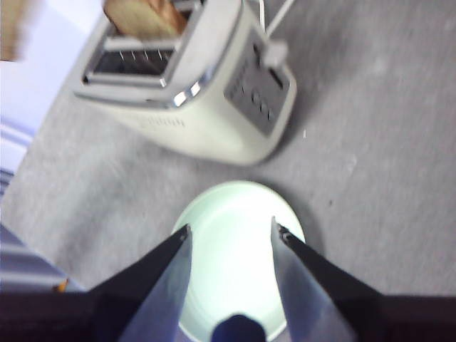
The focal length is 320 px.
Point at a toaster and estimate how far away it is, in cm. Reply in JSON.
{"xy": [209, 92], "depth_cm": 30.6}
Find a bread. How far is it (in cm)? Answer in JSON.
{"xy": [143, 19], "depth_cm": 36.9}
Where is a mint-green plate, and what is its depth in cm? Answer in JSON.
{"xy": [231, 283], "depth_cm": 39.2}
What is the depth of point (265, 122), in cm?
38.4
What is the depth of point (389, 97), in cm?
38.5
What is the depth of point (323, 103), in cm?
42.7
